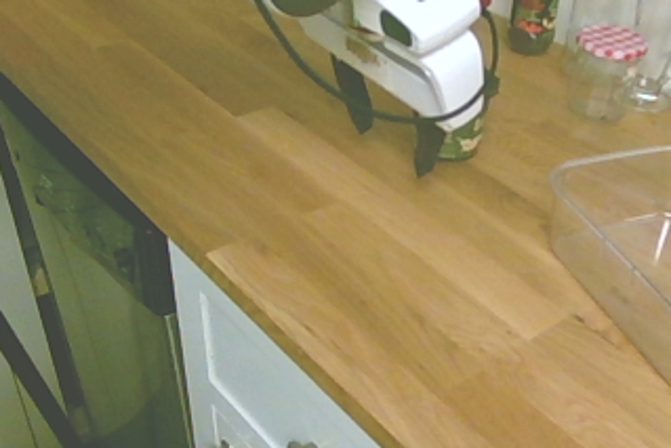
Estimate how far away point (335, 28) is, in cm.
69.7
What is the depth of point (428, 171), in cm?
75.4
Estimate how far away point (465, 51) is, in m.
0.620
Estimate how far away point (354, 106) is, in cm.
77.1
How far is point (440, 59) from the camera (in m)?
0.609
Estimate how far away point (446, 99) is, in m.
0.627
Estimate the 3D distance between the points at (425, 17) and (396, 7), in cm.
2.3
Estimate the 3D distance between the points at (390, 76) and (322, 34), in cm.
8.8
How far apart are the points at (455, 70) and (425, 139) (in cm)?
10.1
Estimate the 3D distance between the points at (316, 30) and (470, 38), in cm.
16.9
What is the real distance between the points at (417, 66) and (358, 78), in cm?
12.5
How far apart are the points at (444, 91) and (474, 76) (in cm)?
2.9
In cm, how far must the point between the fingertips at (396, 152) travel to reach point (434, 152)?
6.3
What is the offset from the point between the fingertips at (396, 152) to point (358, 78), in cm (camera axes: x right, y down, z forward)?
-3.2, -6.3, -3.5
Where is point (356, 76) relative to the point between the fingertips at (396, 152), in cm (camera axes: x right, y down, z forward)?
-3.4, -6.4, -3.9
